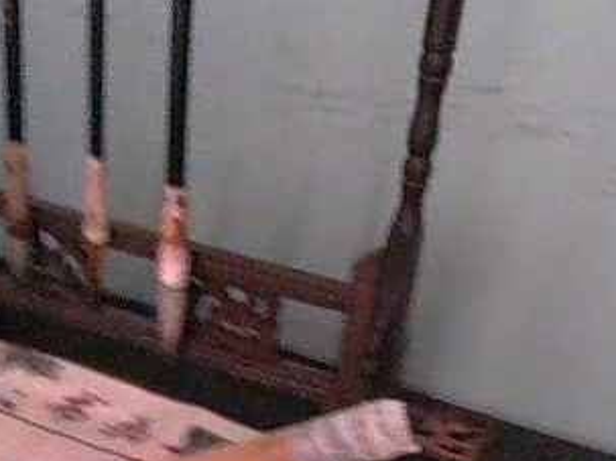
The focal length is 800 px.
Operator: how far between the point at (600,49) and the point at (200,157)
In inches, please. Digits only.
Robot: 9.4
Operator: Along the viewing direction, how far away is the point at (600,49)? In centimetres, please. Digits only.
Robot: 37.3
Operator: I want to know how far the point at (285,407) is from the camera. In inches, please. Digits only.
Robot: 16.9
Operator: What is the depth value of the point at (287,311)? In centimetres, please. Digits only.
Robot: 49.2
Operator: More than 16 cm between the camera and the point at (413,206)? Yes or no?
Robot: yes
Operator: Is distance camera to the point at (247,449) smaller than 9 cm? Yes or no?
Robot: no
